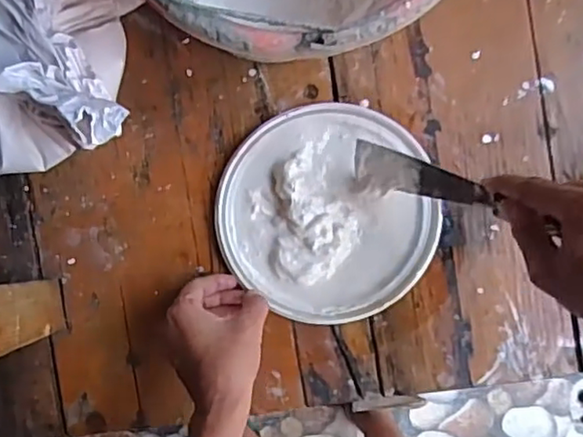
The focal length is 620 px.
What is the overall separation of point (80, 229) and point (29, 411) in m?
0.171

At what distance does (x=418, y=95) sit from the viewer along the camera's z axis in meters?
0.562

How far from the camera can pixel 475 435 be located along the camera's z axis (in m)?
1.274

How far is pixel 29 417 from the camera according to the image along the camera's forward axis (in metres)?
0.503

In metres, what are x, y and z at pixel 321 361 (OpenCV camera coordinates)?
(0.023, 0.124, 0.540)

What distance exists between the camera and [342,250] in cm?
53.7

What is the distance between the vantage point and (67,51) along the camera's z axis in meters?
0.445

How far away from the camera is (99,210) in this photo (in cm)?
52.4

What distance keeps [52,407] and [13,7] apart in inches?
13.07

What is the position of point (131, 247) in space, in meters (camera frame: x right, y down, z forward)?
(-0.141, 0.025, 0.525)

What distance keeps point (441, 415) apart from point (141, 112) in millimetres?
976

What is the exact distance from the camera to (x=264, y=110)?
549 millimetres

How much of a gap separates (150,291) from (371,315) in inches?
7.39

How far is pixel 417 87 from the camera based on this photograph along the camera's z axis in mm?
562

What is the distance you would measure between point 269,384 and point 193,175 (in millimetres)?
193

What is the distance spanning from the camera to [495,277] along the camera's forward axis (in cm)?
55.9

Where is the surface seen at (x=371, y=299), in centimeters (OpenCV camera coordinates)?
(6.1, 7.0, 53.7)

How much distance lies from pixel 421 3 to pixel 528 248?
0.547ft
